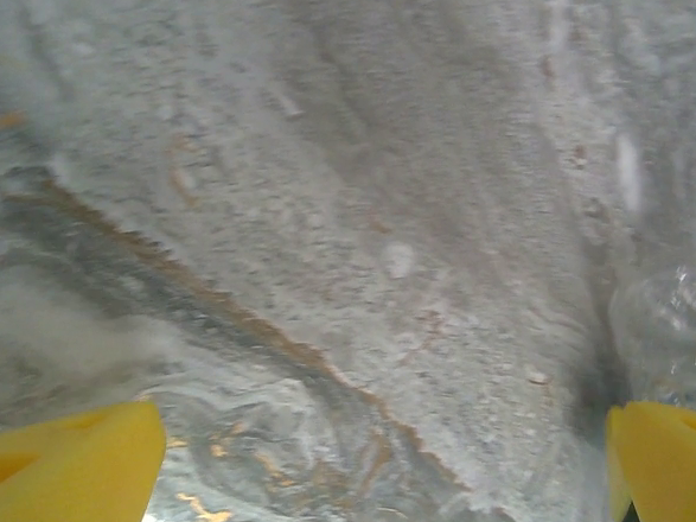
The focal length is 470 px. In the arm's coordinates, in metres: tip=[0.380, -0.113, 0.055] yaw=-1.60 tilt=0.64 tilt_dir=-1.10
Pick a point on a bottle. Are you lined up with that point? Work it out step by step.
Bottle: at (683, 317)
Spot straight below the gripper: (308, 363)
Offset right in the picture: about 0.194 m
Offset up in the picture: about -0.017 m, after correcting for the viewing angle (in raw pixels, the point is above the landing spot)
Picture right, in the arm's axes = (cos(yaw), sin(yaw)) = (cos(-1.60), sin(-1.60)) = (-0.029, -1.000)
Picture up, in the arm's axes = (-sin(yaw), cos(yaw)) = (1.000, -0.029)
Move = offset right * picture right + offset up * picture up = 0.194 * (-0.029, -1.000) + (-0.017) * (1.000, -0.029) = (-0.023, -0.194) m
Goal = tip + move = (0.380, -0.113) + (-0.023, -0.194) = (0.357, -0.307) m
Distance to move = sqrt((-0.023)^2 + (-0.194)^2) = 0.195 m
Lined up (within 0.02 m)? 0.195 >= 0.02, so no
